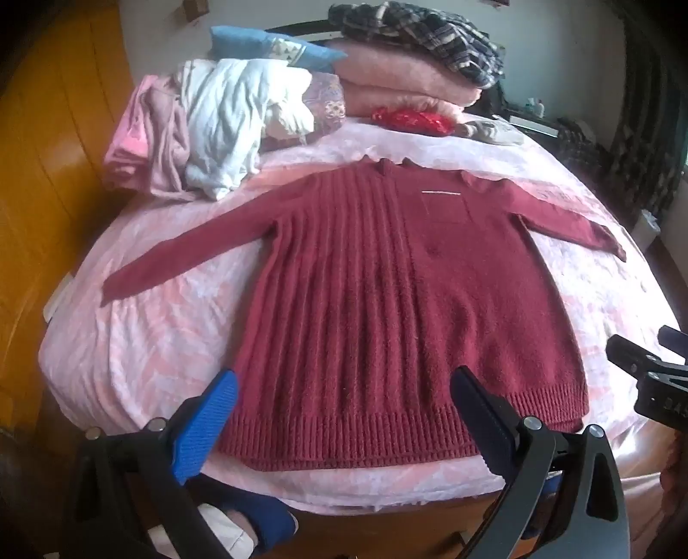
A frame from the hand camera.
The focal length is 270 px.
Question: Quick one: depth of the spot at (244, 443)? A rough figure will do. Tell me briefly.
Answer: Looking through the camera, the spot at (244, 443) is about 9 inches away.

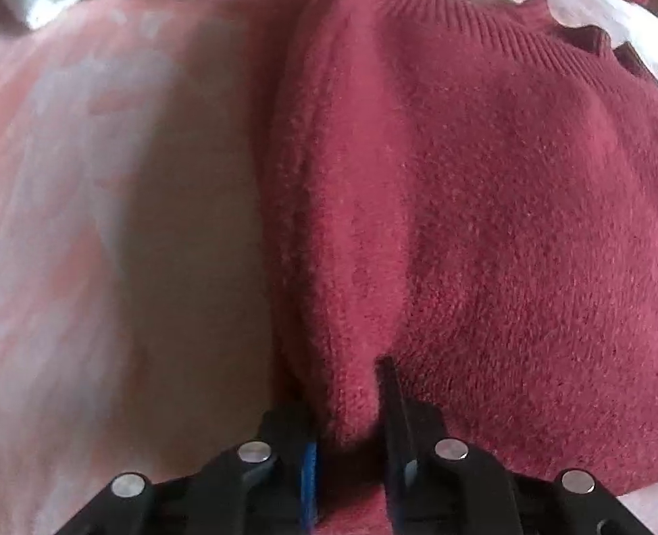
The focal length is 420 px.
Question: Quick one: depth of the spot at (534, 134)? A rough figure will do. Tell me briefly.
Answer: Looking through the camera, the spot at (534, 134) is about 6 inches away.

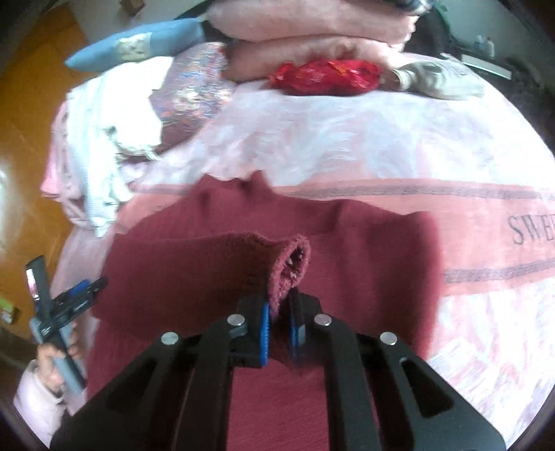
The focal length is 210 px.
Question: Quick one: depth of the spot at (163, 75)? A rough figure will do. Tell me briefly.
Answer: Looking through the camera, the spot at (163, 75) is about 14 inches away.

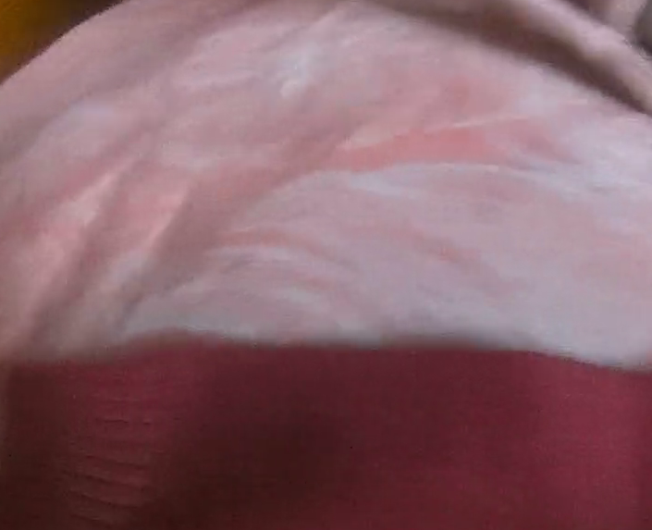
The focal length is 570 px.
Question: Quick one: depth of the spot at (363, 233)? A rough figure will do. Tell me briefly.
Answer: Looking through the camera, the spot at (363, 233) is about 8 inches away.

